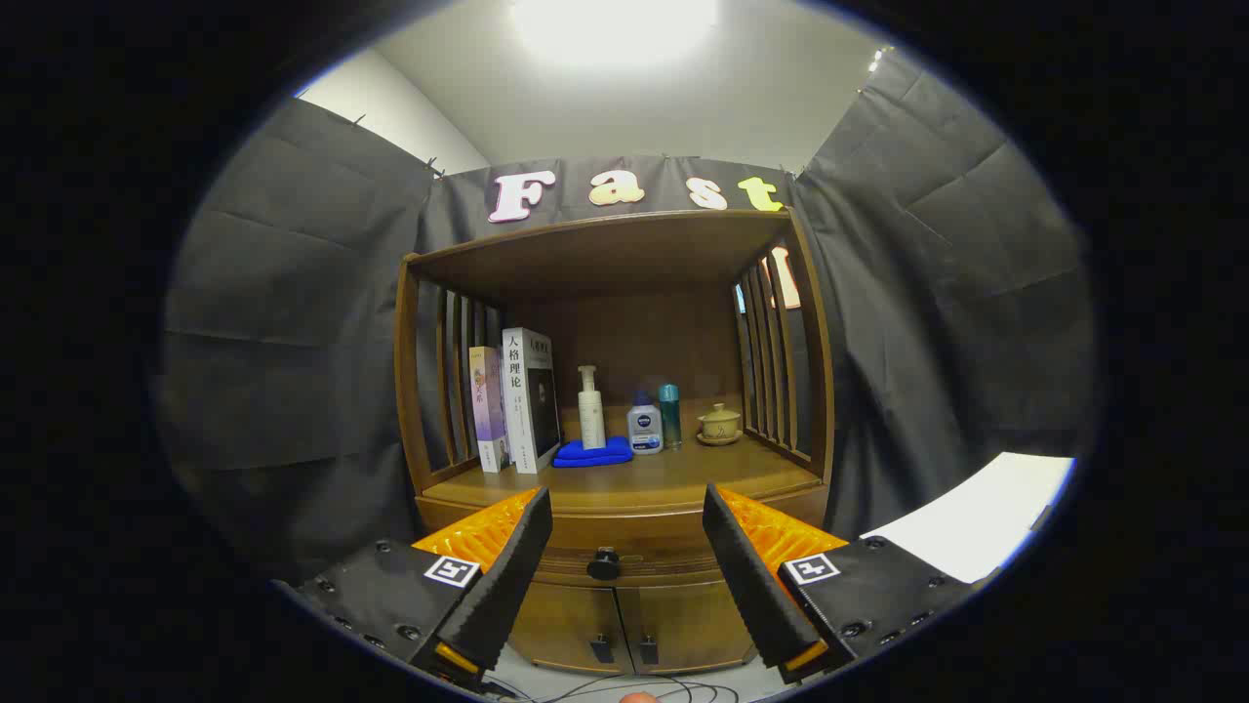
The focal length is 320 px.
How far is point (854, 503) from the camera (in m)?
0.877
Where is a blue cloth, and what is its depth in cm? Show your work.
Position in the image: (574, 455)
Edge pixels: (555, 456), (630, 448)
Span in the image = √((630 − 555)² + (456 − 448)²) = 75 px
Actual span ≈ 13.0 cm
Depth = focal length × actual span ÷ span in the image = 320 × 13.0 ÷ 75 = 55.5 cm
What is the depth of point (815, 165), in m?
1.235
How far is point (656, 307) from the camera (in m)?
0.720
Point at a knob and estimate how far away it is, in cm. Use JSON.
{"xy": [605, 567], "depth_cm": 28.3}
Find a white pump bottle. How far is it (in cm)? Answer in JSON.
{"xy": [587, 398], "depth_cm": 59.6}
